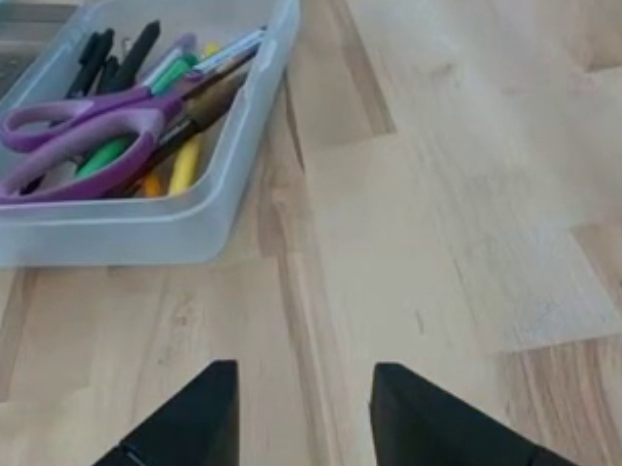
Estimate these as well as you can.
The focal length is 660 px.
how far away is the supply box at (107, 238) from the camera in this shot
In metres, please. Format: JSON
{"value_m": 0.254}
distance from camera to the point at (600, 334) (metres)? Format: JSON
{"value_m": 0.214}
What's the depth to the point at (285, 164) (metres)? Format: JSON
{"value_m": 0.292}
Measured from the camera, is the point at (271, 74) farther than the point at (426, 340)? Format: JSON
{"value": true}
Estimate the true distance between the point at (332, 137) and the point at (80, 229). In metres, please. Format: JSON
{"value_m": 0.116}
